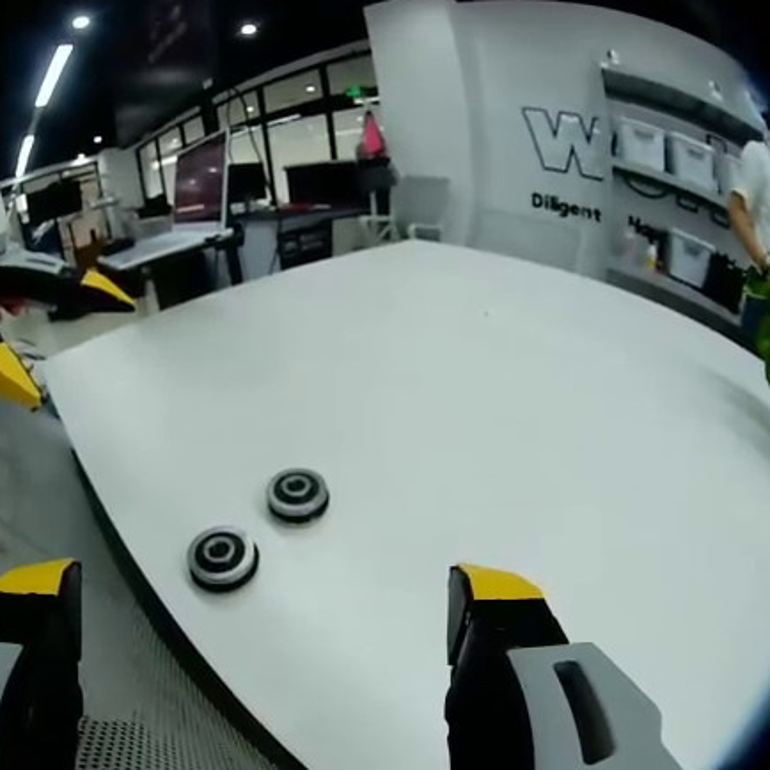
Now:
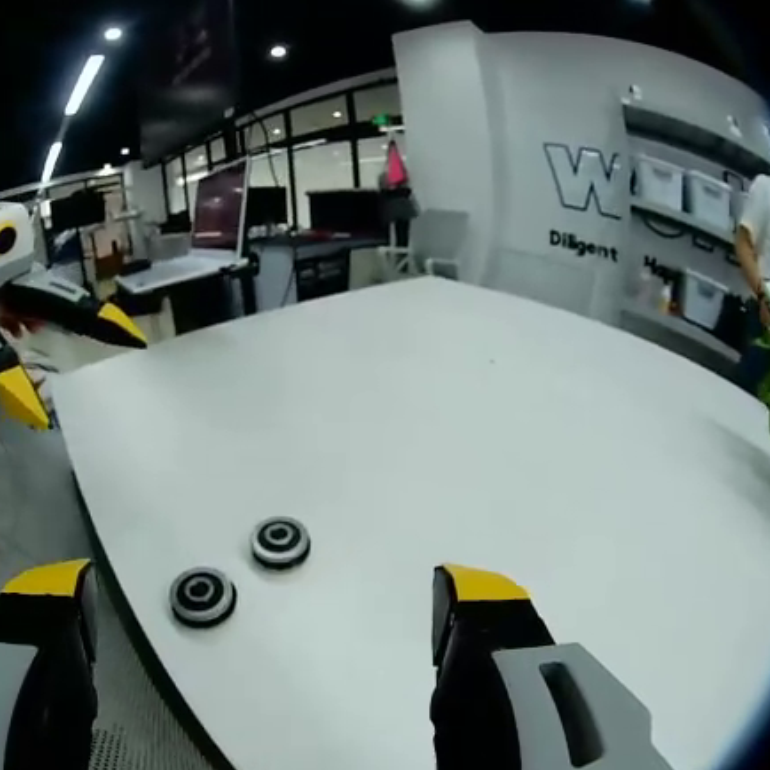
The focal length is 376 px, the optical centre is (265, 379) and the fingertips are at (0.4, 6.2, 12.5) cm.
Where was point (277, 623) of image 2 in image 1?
[299, 581]
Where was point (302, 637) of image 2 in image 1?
[330, 593]
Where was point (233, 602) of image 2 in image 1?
[255, 561]
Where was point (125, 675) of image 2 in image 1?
[143, 649]
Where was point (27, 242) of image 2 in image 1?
[0, 219]
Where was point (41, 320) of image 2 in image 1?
[22, 299]
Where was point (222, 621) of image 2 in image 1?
[244, 583]
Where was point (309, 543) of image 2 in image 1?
[328, 494]
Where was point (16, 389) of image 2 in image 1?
[3, 365]
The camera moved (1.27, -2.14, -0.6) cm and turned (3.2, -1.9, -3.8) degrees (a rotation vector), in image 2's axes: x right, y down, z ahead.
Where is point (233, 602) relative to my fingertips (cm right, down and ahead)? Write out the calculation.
Match in image 1: (255, 561)
Lens distortion: too large to triangulate
Depth ≈ 21.1 cm
Right of the camera ≈ -2.1 cm
Down from the camera ≈ 14.3 cm
Offset = (right, down, depth) - fingertips = (-2.1, 14.3, 21.1) - (0.4, 6.2, 12.5) = (-2.5, 8.1, 8.6) cm
If I closed now, would that point be between the fingertips? no
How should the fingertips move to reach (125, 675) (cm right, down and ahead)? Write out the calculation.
Match in image 1: (143, 649)
Lens distortion: too large to triangulate
Depth ≈ 18.4 cm
Right of the camera ≈ -9.6 cm
Down from the camera ≈ 20.2 cm
Offset = (right, down, depth) - fingertips = (-9.6, 20.2, 18.4) - (0.4, 6.2, 12.5) = (-10.0, 14.0, 5.9) cm
If I closed now, would that point be between the fingertips? no
